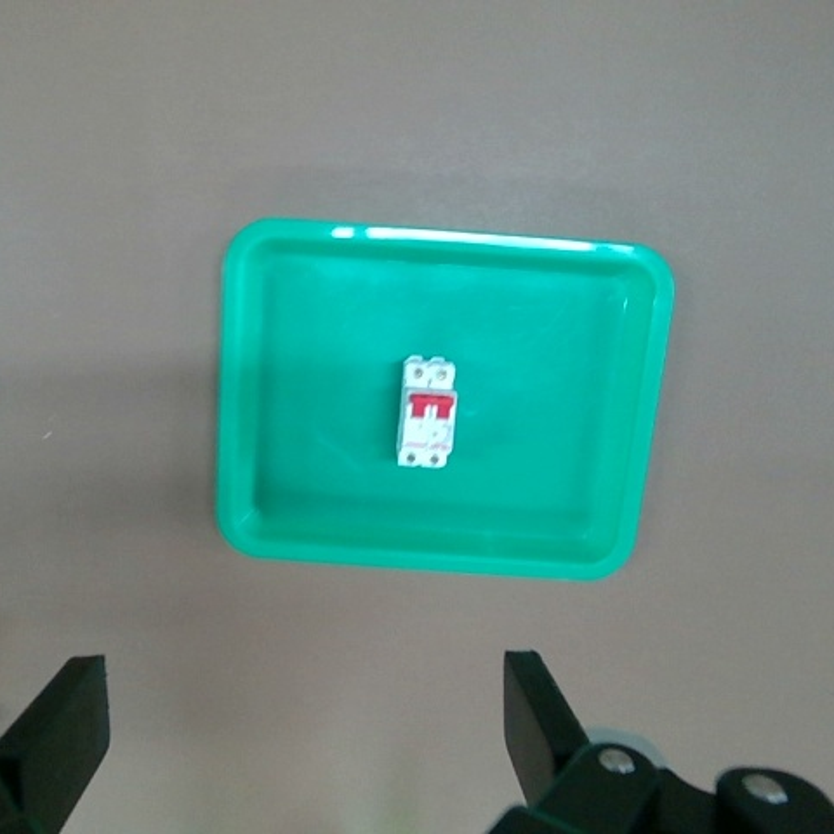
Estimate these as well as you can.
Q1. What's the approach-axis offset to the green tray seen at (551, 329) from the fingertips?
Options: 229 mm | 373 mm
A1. 373 mm

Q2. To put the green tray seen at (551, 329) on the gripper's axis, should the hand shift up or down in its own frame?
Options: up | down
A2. up

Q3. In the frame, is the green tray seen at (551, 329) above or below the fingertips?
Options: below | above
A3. above

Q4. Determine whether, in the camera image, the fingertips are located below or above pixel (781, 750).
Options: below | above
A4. above

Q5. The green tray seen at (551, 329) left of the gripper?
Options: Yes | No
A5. No

